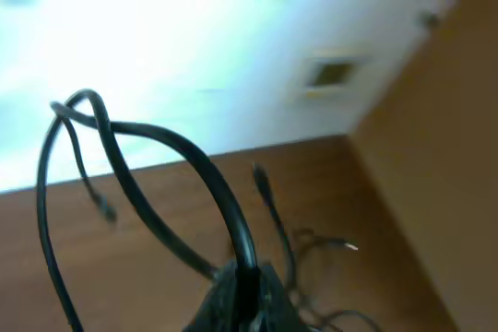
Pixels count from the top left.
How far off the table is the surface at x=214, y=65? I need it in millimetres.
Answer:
About 236 mm.
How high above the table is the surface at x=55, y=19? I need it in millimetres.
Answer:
About 305 mm.
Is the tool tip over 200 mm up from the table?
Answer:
Yes.
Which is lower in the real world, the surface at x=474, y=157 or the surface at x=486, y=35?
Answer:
The surface at x=474, y=157.
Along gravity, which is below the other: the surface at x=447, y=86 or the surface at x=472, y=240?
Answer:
The surface at x=472, y=240.
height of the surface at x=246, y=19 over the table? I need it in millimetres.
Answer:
About 309 mm.
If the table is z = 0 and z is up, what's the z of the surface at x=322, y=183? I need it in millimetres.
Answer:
About 0 mm.
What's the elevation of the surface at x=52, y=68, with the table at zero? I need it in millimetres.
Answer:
About 243 mm.
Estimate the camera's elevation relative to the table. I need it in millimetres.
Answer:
About 530 mm.
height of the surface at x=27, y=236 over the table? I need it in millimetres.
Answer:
About 0 mm.
